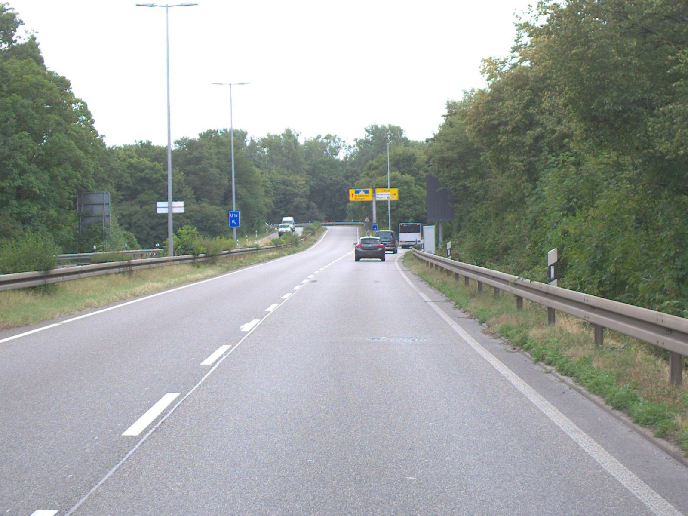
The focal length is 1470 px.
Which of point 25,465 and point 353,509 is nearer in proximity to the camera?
point 353,509

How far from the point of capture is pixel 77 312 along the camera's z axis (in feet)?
90.0

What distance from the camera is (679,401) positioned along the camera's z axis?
40.3 feet

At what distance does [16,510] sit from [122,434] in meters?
3.08

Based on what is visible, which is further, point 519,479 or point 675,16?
point 675,16

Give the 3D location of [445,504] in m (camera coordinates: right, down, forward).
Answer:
(0.58, 1.41, 8.46)

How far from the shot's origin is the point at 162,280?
42.0 metres

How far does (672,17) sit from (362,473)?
19297 millimetres

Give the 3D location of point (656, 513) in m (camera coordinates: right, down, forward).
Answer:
(1.73, 1.41, 8.19)

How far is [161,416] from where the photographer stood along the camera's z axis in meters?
12.5

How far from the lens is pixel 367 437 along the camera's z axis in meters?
11.2

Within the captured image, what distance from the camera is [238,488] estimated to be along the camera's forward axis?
29.6 feet

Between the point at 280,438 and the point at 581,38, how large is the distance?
1798 cm

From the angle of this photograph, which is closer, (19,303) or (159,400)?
(159,400)

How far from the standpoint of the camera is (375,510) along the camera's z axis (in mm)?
8252

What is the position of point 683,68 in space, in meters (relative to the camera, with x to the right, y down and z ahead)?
(6.43, -3.58, 27.92)

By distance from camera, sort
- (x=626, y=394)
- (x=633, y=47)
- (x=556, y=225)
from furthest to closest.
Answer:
(x=556, y=225), (x=633, y=47), (x=626, y=394)

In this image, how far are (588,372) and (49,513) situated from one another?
802 cm

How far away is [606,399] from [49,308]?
1509 cm

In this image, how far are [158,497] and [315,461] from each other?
5.37 feet

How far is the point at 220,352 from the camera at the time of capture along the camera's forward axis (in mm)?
19145

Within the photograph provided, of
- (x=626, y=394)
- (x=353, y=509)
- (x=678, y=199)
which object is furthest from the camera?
(x=678, y=199)

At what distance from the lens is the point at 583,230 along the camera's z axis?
39364mm
